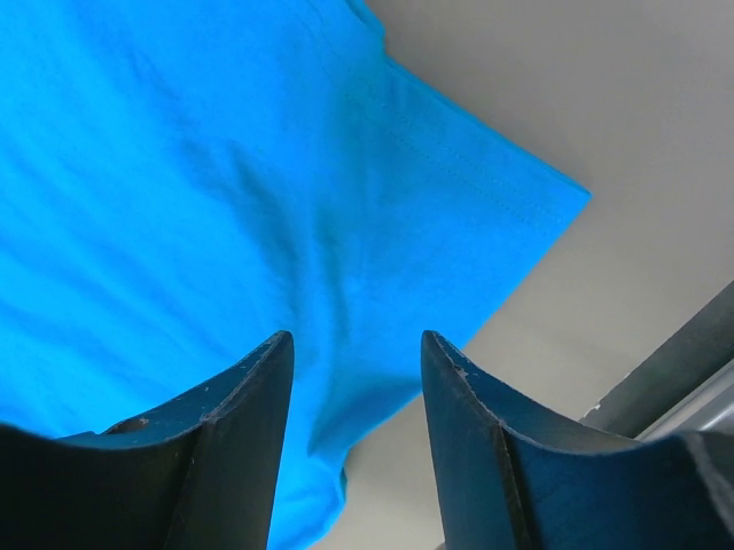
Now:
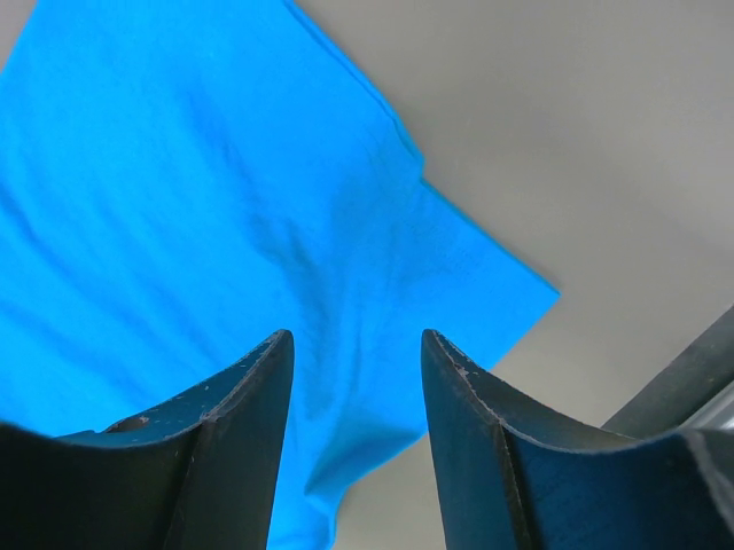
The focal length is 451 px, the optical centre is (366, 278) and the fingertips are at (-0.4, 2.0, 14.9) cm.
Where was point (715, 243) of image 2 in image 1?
out of view
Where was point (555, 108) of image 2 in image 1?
out of view
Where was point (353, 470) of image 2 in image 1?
[356, 427]
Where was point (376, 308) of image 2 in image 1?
[355, 241]
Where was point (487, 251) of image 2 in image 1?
[488, 147]
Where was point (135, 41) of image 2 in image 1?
out of view
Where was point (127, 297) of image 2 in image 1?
[68, 257]
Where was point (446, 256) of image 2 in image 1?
[434, 161]
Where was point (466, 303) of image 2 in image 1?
[466, 221]
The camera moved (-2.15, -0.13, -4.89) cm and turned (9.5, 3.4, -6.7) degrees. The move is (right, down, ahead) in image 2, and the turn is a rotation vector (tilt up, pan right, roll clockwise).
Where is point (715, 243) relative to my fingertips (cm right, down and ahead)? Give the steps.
Same point in image 1: out of view, so can't triangulate
Depth by eye ≈ 19.9 cm
Right of the camera ≈ 15.6 cm
Down from the camera ≈ -1.6 cm
Offset = (right, down, depth) − fingertips = (15.6, -1.6, 19.9) − (-0.4, 2.0, 14.9) = (16.0, -3.6, 5.0) cm
If I closed now, would that point be between the fingertips? no
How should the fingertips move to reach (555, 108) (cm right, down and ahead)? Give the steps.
Same point in image 1: out of view, so can't triangulate
Depth by eye ≈ 19.9 cm
Right of the camera = (x − centre x) × depth / focal length = (555 − 366) × 19.9 / 451 = 8.3 cm
Down from the camera = (y − centre y) × depth / focal length = (108 − 278) × 19.9 / 451 = -7.5 cm
Offset = (right, down, depth) − fingertips = (8.3, -7.5, 19.9) − (-0.4, 2.0, 14.9) = (8.7, -9.5, 5.0) cm
If I closed now, would that point be between the fingertips? no
